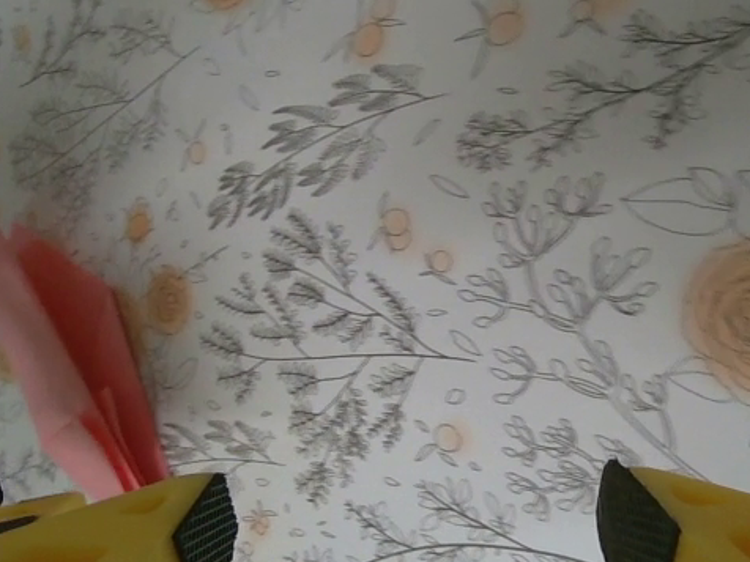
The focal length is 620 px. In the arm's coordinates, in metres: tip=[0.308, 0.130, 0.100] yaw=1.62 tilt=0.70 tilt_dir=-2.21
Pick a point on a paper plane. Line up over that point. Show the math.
Paper plane: at (60, 343)
Spot straight below the gripper: (592, 389)
Offset right in the image ~ -0.248 m
Offset up in the image ~ -0.003 m
Image right, in the arm's axes = (cos(yaw), sin(yaw)) = (cos(1.62), sin(1.62)) = (-0.049, 0.999)
Image up, in the arm's axes = (-sin(yaw), cos(yaw)) = (-0.999, -0.049)
Move = offset right * image right + offset up * image up = -0.248 * (-0.049, 0.999) + (-0.003) * (-0.999, -0.049) = (0.015, -0.248) m
Target = tip + move = (0.308, 0.130) + (0.015, -0.248) = (0.323, -0.118) m
Distance to move = sqrt(0.015**2 + (-0.248)**2) = 0.248 m
Lined up before the move (within 0.02 m)? 0.248 >= 0.02, so no
